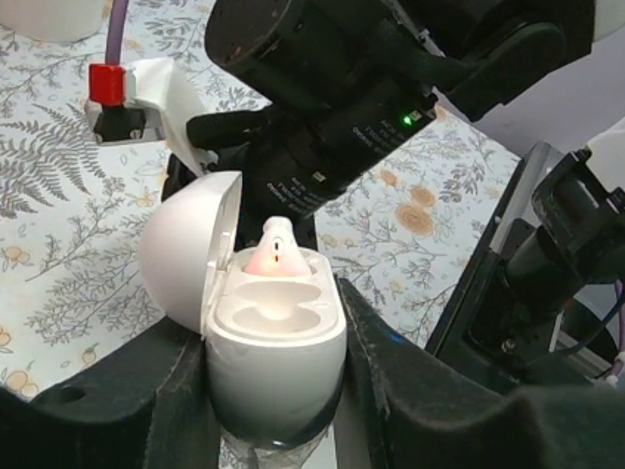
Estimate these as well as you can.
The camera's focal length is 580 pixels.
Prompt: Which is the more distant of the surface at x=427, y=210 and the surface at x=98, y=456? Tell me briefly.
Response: Probably the surface at x=427, y=210.

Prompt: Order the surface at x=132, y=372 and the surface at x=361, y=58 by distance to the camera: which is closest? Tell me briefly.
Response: The surface at x=132, y=372 is the nearer one.

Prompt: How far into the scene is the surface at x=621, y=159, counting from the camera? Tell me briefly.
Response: That's 16.7in.

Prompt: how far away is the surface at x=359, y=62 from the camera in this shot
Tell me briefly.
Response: Its depth is about 10.3in.

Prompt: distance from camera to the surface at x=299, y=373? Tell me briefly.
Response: Roughly 3.6in.

